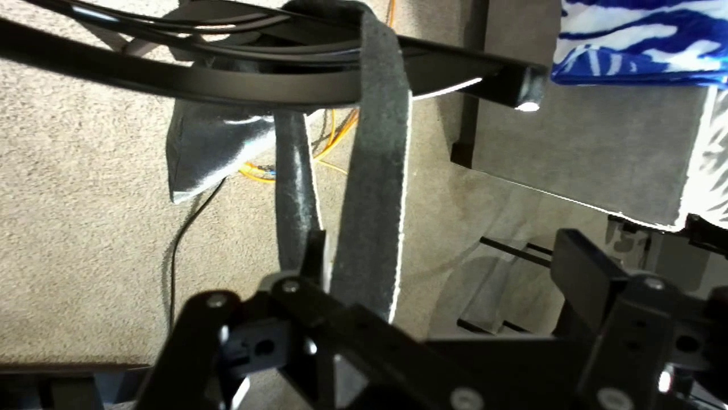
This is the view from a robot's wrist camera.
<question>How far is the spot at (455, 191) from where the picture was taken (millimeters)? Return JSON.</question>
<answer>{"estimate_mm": 1679}</answer>
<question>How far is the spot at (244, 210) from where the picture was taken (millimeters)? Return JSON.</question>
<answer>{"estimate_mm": 1145}</answer>
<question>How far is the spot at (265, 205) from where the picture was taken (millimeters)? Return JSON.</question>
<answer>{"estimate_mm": 1182}</answer>
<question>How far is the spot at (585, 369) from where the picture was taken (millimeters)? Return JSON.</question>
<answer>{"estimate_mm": 78}</answer>
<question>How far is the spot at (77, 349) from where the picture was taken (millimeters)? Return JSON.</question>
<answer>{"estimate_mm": 989}</answer>
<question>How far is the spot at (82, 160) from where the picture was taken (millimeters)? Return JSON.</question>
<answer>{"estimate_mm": 895}</answer>
